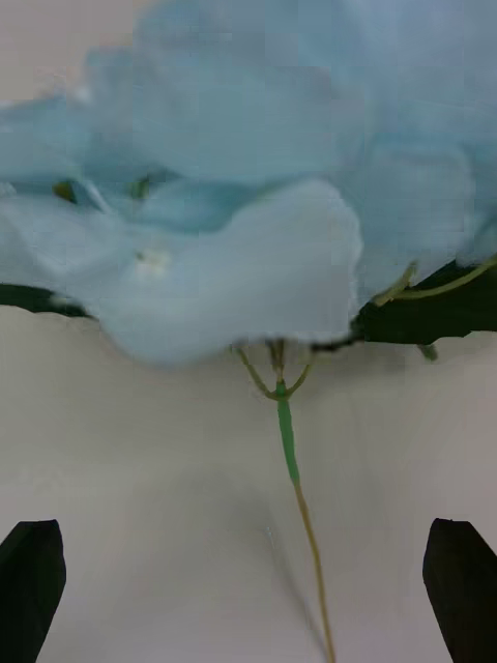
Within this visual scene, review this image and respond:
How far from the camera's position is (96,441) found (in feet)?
0.56

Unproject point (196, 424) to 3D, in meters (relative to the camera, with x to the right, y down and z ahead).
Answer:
(-0.022, 0.041, 0.180)

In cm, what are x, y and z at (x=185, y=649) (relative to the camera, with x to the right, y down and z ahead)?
(-2.9, 15.5, 19.5)

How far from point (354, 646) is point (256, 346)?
0.582 feet

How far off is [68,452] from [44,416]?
18 mm

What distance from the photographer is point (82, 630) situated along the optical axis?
182 mm

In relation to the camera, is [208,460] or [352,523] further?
[352,523]

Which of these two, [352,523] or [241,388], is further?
[352,523]

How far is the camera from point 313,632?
21.0cm

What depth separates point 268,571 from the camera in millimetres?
199

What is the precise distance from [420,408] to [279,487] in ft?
0.27

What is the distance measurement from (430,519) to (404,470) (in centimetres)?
3.5

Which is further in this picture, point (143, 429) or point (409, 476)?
point (409, 476)

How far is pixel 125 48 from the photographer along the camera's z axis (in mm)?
153

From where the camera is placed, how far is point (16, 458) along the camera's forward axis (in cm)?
16.6

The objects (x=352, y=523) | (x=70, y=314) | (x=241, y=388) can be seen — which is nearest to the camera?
(x=70, y=314)

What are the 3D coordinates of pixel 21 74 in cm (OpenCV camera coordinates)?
(-8.2, -9.4, 14.7)

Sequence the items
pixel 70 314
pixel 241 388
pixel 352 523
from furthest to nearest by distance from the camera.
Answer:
pixel 352 523 → pixel 241 388 → pixel 70 314

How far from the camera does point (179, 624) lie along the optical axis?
0.632ft

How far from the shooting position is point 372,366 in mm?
196

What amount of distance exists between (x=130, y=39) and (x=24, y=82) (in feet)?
0.14

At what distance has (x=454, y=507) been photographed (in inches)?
8.63

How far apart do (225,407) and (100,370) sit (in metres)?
0.06
